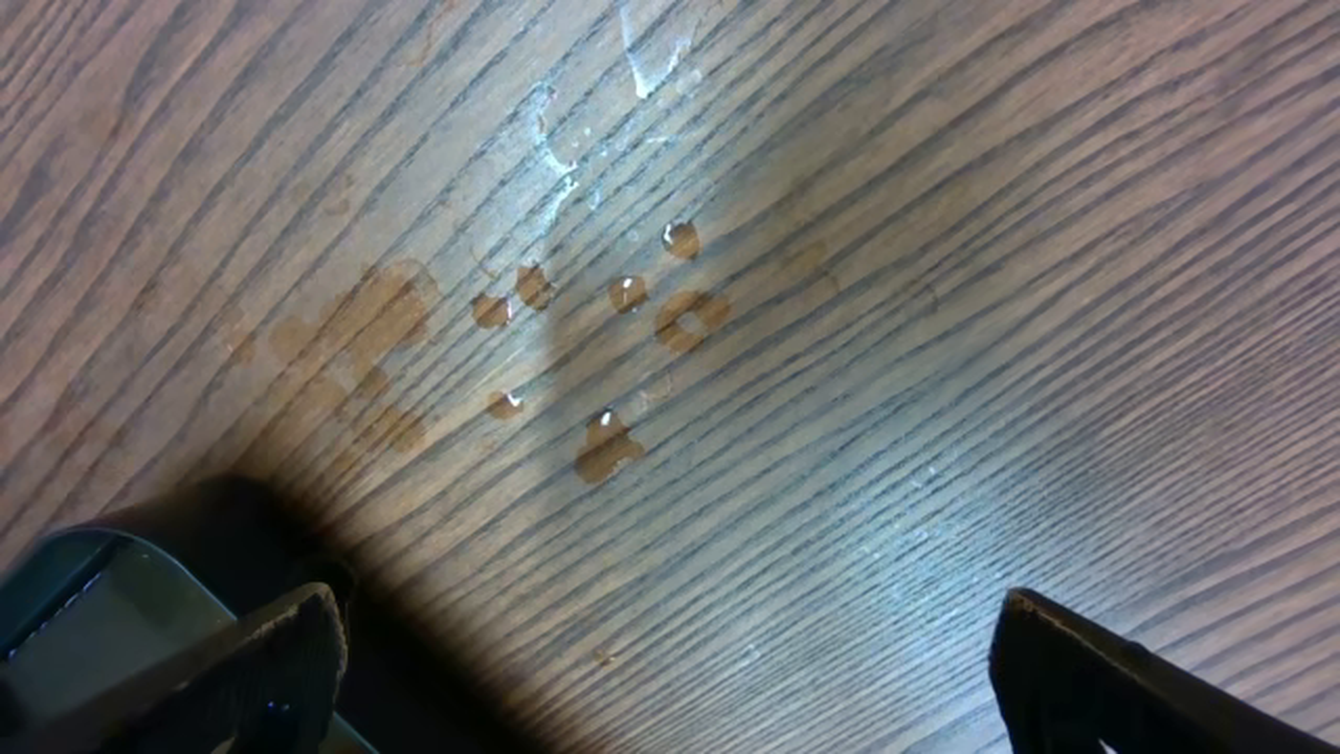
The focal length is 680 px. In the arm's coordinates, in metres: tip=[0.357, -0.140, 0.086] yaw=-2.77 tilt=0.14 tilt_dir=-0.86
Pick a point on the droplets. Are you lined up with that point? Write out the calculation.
Droplets: at (629, 292)
Spot straight below the gripper: (681, 402)
Offset right in the picture ≈ -0.014 m
Offset up in the picture ≈ 0.029 m
Picture right, in the arm's axes = (cos(yaw), sin(yaw)) = (cos(-2.77), sin(-2.77)) = (-0.932, -0.363)
Picture up, in the arm's axes = (-sin(yaw), cos(yaw)) = (0.363, -0.932)
Move = offset right * picture right + offset up * picture up = -0.014 * (-0.932, -0.363) + 0.029 * (0.363, -0.932) = (0.024, -0.022) m
Goal = tip + move = (0.357, -0.140) + (0.024, -0.022) = (0.381, -0.162) m
Distance to move = sqrt(0.024^2 + (-0.022)^2) = 0.033 m
Lined up (within 0.02 m)? 0.033 >= 0.02, so no
